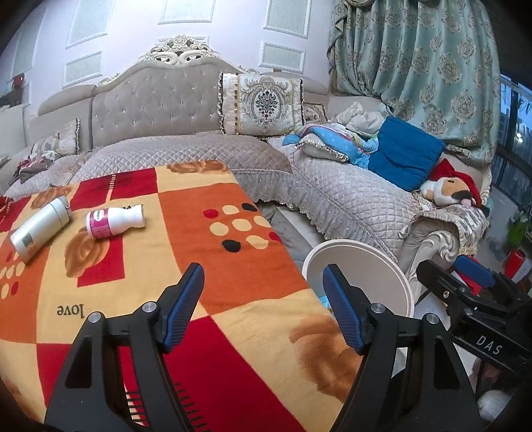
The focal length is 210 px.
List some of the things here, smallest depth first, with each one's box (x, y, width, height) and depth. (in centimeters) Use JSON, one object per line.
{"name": "white plastic bottle", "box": [86, 204, 59, 35], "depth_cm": 26.4}
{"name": "white trash bin", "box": [302, 239, 113, 78], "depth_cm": 45.7}
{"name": "blue cushion", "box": [368, 116, 77, 76], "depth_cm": 90.3}
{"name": "blue blanket", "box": [283, 124, 95, 45], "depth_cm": 103.7}
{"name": "ornate white pillow", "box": [296, 133, 53, 29], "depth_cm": 108.2}
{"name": "ornate white pillow", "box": [218, 73, 86, 64], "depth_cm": 135.9}
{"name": "ornate white pillow", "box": [303, 102, 25, 22], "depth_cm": 170.4}

